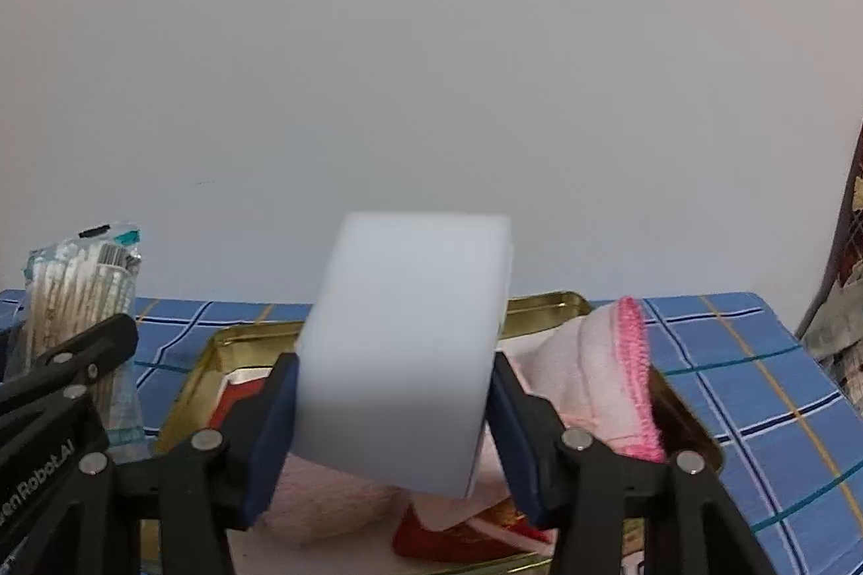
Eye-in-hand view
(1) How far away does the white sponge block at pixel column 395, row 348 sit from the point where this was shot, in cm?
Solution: 10.6 cm
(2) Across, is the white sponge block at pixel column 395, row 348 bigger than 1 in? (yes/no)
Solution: yes
